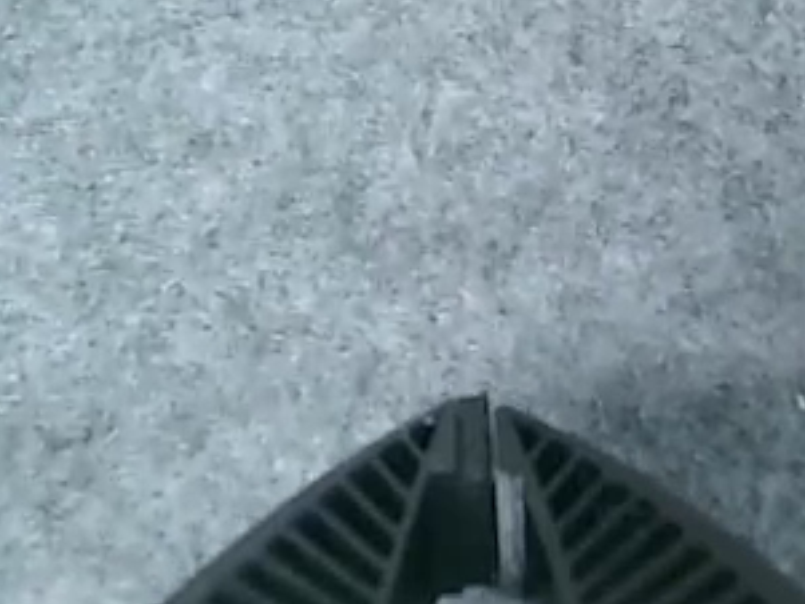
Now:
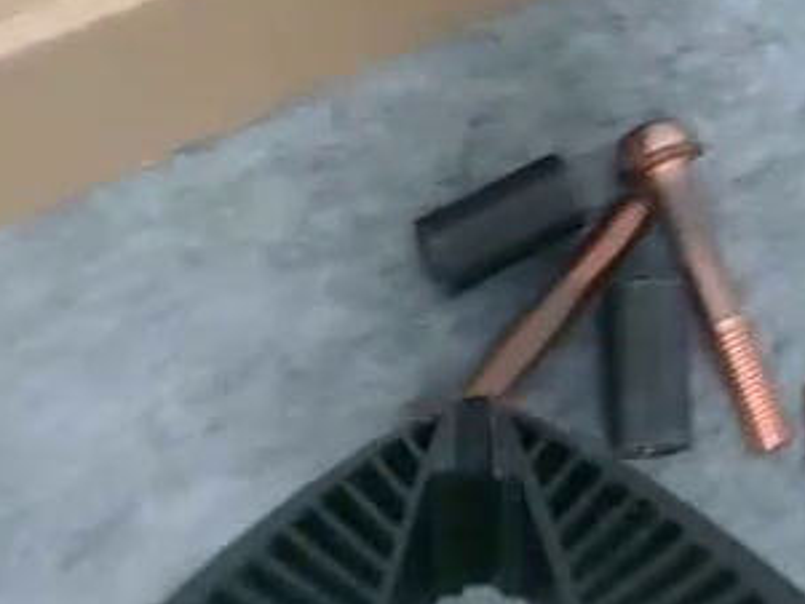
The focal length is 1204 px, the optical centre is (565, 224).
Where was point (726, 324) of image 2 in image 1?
out of view
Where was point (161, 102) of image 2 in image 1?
out of view
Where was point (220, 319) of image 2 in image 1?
out of view
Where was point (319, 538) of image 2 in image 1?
on the gripper
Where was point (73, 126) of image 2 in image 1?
out of view
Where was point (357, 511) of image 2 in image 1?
on the gripper
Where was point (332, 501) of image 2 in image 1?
on the gripper
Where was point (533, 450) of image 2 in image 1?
on the gripper
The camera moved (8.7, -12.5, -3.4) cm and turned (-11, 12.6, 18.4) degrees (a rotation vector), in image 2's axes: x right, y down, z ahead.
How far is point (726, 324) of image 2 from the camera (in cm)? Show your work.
Same point in image 1: out of view, so can't triangulate
Estimated depth ~ 26.0 cm
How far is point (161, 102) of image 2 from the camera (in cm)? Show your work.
Same point in image 1: out of view, so can't triangulate
Estimated depth ~ 23.4 cm
